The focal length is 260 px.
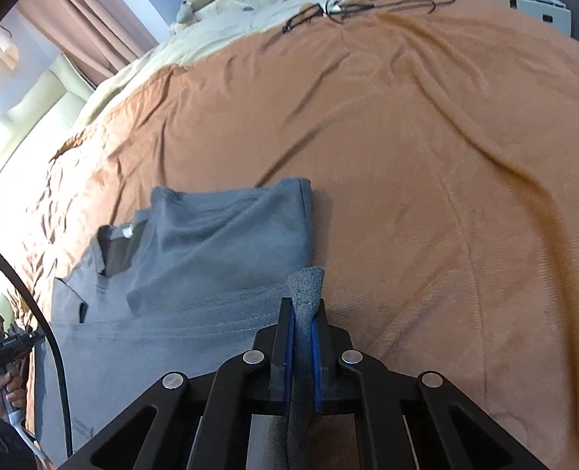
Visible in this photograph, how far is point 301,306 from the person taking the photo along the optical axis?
0.107 metres

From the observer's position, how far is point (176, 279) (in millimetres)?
199

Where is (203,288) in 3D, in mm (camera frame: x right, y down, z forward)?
(-62, 38, 186)

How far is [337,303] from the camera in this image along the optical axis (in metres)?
0.176

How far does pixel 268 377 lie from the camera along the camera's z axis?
7.0cm

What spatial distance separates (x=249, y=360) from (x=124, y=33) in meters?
1.729

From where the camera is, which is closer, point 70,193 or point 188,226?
point 188,226

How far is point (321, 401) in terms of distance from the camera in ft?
0.205

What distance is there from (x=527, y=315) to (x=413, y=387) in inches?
5.07

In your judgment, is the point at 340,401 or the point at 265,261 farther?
the point at 265,261

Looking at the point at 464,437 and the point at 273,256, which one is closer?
the point at 464,437

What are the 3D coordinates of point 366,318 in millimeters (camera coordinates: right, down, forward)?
(49, 54, 164)

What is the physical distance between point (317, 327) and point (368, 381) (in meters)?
0.031

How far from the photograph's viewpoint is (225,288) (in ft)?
0.592

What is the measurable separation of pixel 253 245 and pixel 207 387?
0.125 m

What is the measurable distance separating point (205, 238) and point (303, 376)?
0.145 meters

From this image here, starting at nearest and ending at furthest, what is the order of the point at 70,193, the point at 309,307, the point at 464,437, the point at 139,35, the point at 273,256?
the point at 464,437
the point at 309,307
the point at 273,256
the point at 70,193
the point at 139,35

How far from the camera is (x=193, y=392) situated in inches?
2.49

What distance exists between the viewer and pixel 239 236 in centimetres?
19.3

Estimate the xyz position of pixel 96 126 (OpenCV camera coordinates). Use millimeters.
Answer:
(-748, -412, 786)

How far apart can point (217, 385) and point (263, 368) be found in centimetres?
1.5

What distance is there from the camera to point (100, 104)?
0.820 metres

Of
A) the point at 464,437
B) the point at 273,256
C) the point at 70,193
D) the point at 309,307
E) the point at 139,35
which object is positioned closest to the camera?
the point at 464,437
